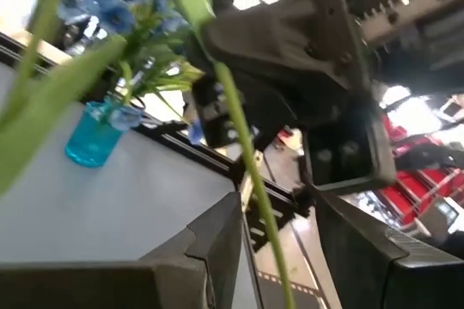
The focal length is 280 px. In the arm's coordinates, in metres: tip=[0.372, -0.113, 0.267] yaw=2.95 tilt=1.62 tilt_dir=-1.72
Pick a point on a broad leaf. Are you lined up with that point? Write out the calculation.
Broad leaf: at (3, 159)
Going straight down, the gripper lands: below the image
Offset right in the image ≈ -0.092 m
Offset up in the image ≈ -0.005 m (measured in the arm's xy plane; from this camera angle, the point appears above the landing spot)
Image right, in the arm's axes = (cos(yaw), sin(yaw)) = (cos(2.95), sin(2.95)) = (-0.982, 0.190)
Image up, in the arm's axes = (-sin(yaw), cos(yaw)) = (-0.190, -0.982)
Move = offset right × image right + offset up × image up = -0.092 × (-0.982, 0.190) + (-0.005) × (-0.190, -0.982) = (0.091, -0.013) m
Goal = tip + move = (0.372, -0.113) + (0.091, -0.013) = (0.463, -0.126) m
Distance to move = √(0.091² + (-0.013)²) = 0.092 m
Lined up (within 0.02 m)? 0.092 ≥ 0.02, so no
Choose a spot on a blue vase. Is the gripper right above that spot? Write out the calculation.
Blue vase: at (108, 119)
Going straight down, the gripper lands: below the image
Offset right in the image ≈ -0.169 m
Offset up in the image ≈ 0.301 m
Image right, in the arm's axes = (cos(yaw), sin(yaw)) = (cos(2.95), sin(2.95)) = (-0.982, 0.190)
Image up, in the arm's axes = (-sin(yaw), cos(yaw)) = (-0.190, -0.982)
Move = offset right × image right + offset up × image up = -0.169 × (-0.982, 0.190) + 0.301 × (-0.190, -0.982) = (0.109, -0.328) m
Goal = tip + move = (0.372, -0.113) + (0.109, -0.328) = (0.481, -0.441) m
Distance to move = √(0.109² + (-0.328)²) = 0.346 m
Lined up (within 0.02 m)? 0.346 ≥ 0.02, so no
